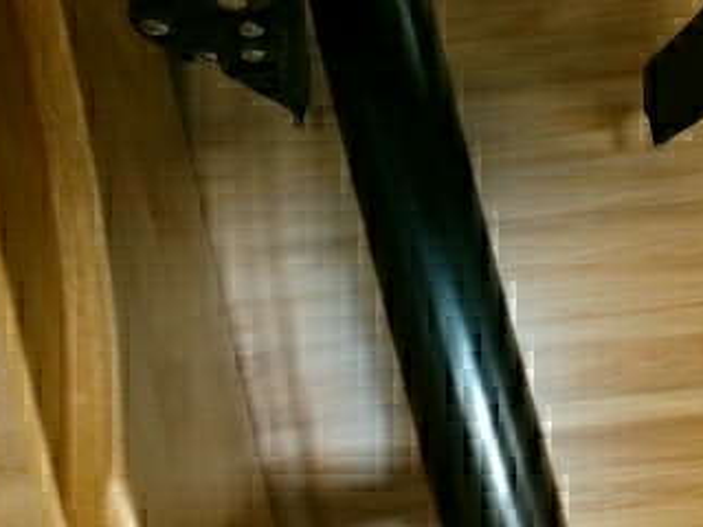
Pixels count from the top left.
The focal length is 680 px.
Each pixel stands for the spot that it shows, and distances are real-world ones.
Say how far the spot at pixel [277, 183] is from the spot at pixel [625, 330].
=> 10.6 cm
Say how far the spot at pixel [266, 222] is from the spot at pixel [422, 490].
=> 8.6 cm
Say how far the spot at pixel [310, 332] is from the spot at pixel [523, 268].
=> 6.3 cm
